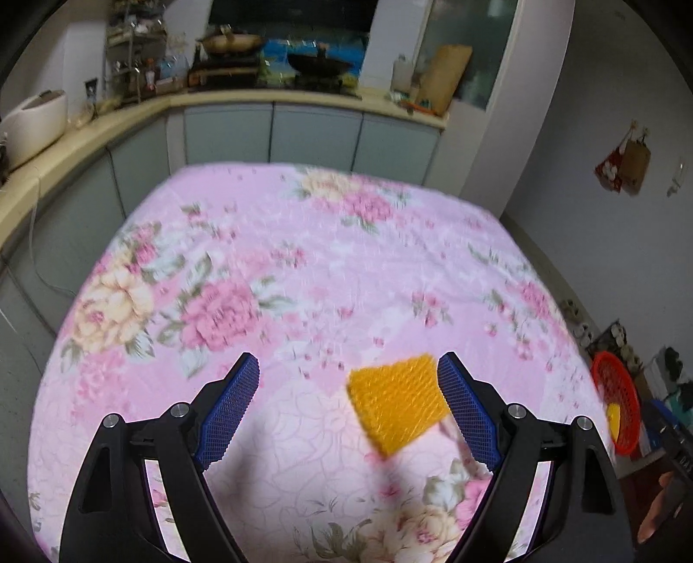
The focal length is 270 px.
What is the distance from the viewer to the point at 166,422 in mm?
60

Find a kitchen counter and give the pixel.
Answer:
(130, 117)

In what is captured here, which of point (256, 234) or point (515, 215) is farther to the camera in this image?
point (515, 215)

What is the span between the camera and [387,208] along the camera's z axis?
40.5 centimetres

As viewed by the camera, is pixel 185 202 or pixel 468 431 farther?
pixel 185 202

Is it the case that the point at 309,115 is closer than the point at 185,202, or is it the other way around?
the point at 185,202

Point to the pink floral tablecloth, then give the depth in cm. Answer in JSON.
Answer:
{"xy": [303, 260], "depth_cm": 29.2}

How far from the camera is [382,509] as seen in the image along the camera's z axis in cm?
13.6

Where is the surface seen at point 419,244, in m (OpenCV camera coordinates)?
(0.103, -0.060, 0.361)

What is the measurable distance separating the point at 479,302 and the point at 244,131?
102.2 cm

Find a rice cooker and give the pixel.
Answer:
(35, 121)

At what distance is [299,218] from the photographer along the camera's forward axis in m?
0.343

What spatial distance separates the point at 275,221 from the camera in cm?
32.8

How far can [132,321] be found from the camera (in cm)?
19.2

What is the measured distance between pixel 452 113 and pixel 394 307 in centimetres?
111.9

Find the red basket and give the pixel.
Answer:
(618, 399)

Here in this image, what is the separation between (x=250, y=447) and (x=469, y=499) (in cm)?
17.3

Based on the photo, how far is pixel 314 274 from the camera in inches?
11.05

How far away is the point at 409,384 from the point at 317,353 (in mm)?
80

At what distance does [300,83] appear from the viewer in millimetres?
989

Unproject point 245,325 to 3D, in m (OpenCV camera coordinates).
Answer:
(-0.087, 0.033, 0.221)
